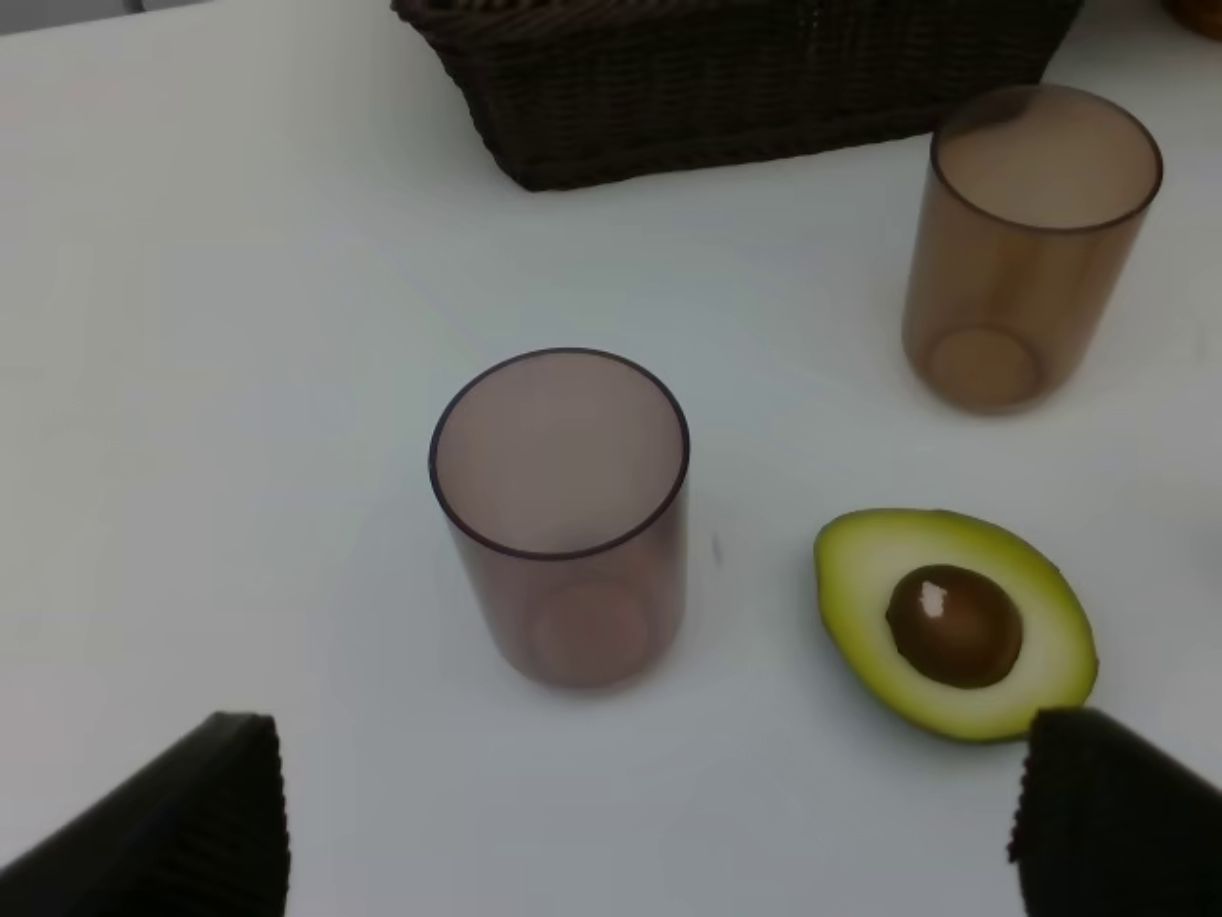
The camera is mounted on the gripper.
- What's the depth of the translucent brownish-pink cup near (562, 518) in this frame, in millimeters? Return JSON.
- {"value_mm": 397}
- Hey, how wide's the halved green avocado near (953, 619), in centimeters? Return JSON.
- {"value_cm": 7.6}
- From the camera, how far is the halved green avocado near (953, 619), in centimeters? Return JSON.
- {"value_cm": 34.1}
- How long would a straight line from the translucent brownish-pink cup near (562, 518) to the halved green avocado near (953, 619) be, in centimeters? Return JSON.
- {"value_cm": 13.2}
